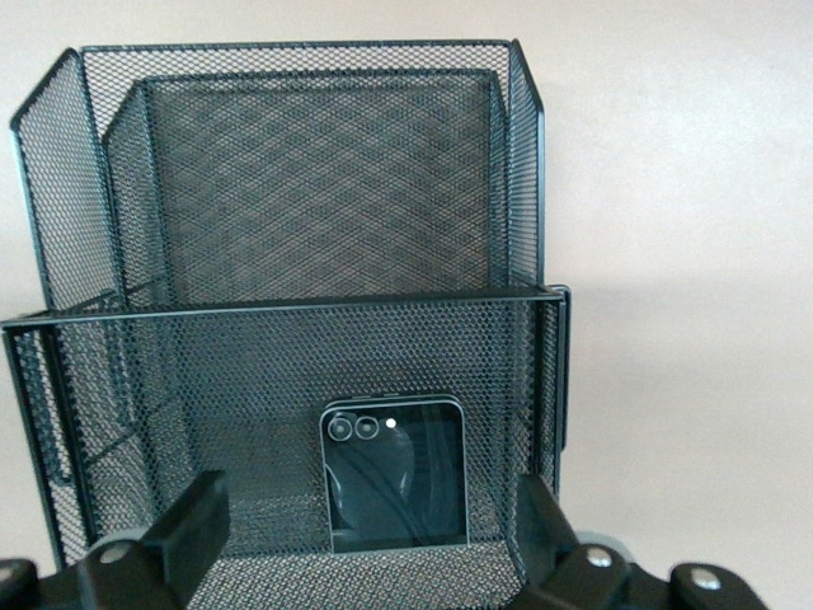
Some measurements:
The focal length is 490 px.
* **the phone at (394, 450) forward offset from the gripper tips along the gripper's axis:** 3.2 inches
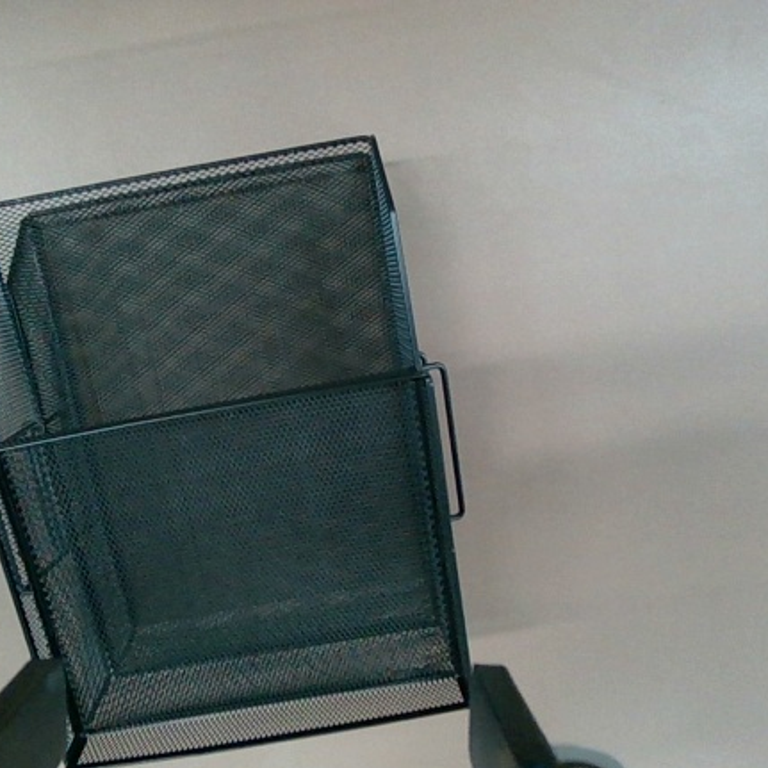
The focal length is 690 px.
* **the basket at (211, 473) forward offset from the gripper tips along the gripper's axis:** 14.1 inches
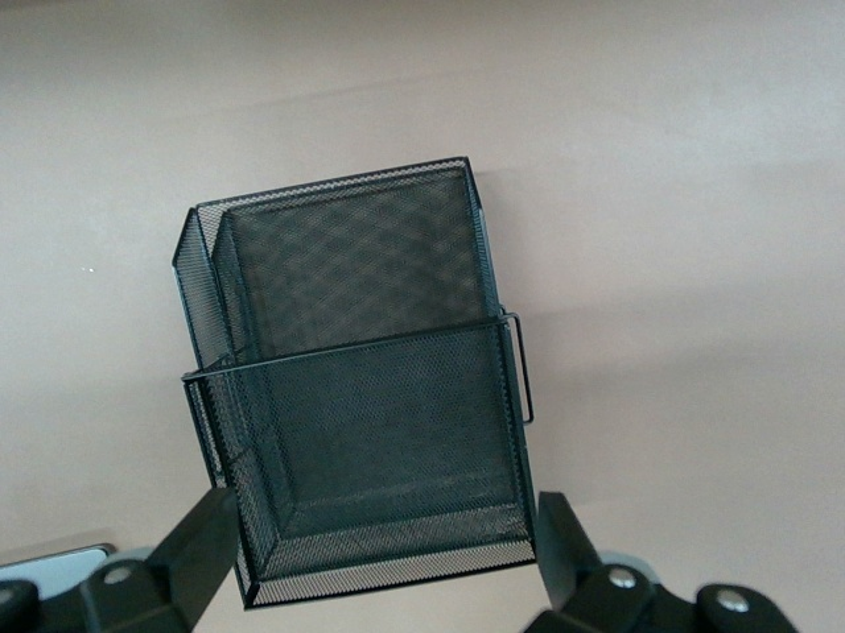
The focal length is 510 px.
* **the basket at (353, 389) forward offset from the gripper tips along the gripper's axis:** 14.6 inches
